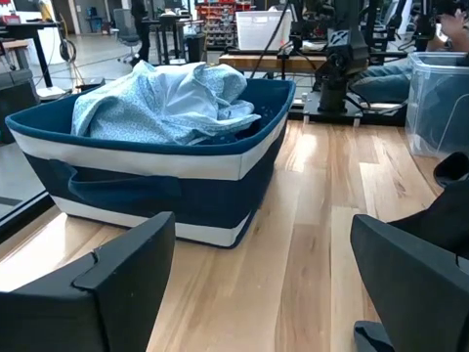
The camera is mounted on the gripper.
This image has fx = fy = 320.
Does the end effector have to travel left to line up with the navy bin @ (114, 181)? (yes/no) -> Yes
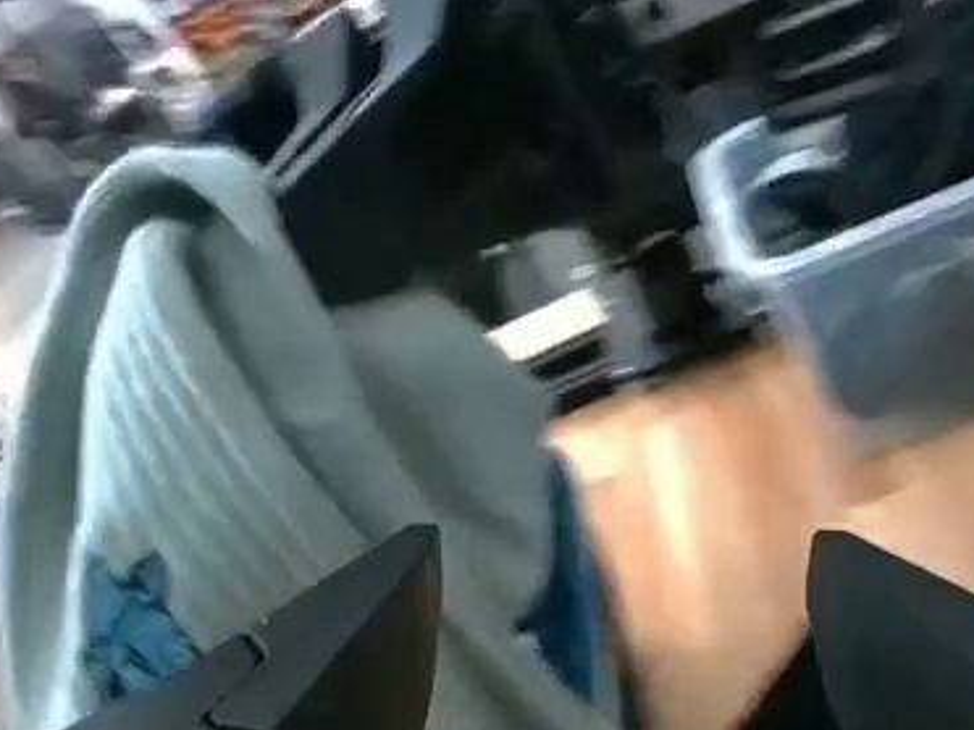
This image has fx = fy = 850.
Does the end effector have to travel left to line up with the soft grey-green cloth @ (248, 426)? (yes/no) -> Yes
